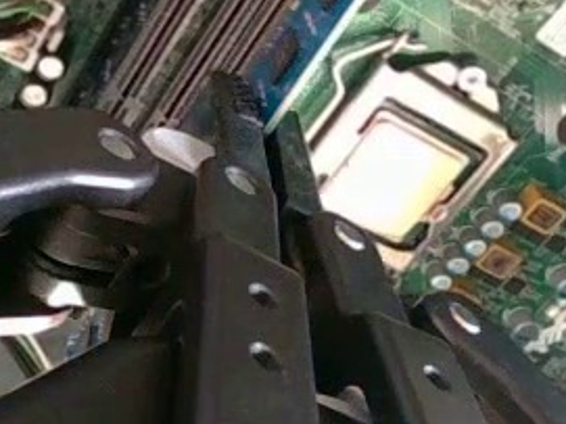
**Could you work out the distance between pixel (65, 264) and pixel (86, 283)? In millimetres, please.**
4 mm

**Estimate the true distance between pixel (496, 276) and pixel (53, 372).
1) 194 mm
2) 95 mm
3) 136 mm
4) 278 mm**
1)

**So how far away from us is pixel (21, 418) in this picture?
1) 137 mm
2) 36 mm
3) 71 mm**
3)

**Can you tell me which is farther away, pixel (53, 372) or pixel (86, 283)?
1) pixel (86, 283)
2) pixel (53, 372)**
1)

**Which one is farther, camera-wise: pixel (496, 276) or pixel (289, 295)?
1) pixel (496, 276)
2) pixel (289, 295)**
1)

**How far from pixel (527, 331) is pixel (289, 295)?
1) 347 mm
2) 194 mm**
2)

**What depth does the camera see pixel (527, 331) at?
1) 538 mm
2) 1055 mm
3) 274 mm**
3)

